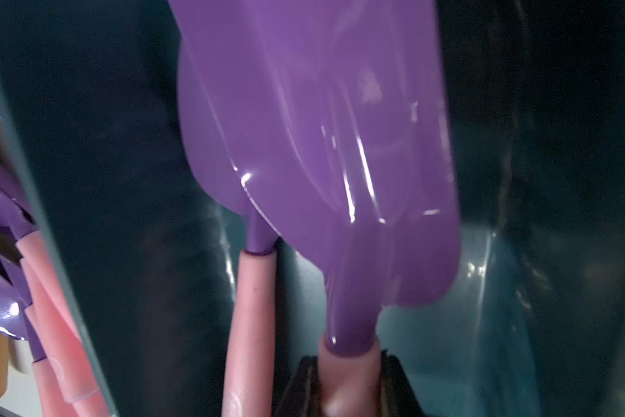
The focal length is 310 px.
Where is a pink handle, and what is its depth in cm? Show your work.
Location: (246, 411)
Edge pixels: (226, 355), (273, 360)
Span in pixels = √((273 − 226)² + (360 − 355)²) = 47 px
Physical span ≈ 2.1 cm
Depth = focal length × physical span ÷ span in pixels = 310 × 2.1 ÷ 47 = 13.9 cm
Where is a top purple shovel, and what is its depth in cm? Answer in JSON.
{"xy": [305, 13], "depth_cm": 5.9}
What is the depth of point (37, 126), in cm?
8.6
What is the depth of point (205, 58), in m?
0.07
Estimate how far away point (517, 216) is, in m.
0.11
